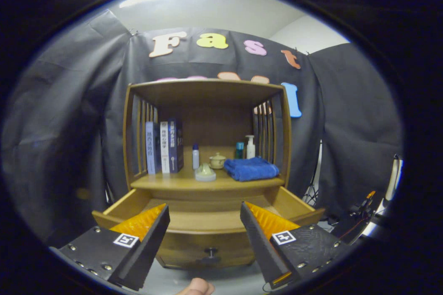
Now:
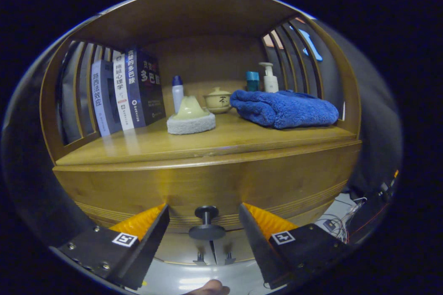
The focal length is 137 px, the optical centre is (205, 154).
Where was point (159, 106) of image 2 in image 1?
[182, 159]
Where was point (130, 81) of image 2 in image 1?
[171, 145]
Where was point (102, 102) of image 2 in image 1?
[153, 154]
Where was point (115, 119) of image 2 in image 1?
[157, 164]
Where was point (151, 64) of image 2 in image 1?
[180, 131]
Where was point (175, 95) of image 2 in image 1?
[194, 156]
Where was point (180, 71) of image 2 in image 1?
[196, 135]
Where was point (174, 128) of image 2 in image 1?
[198, 178]
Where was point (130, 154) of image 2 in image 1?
[184, 187]
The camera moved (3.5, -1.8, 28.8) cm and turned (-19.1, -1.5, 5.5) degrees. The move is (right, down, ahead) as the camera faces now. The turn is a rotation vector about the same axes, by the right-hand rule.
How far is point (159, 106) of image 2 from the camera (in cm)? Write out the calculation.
In image 1: (182, 159)
Lens distortion: too large to triangulate
Depth by eye ≈ 38.3 cm
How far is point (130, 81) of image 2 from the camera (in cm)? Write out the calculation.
In image 1: (171, 145)
Lens distortion: too large to triangulate
Depth by eye ≈ 24.1 cm
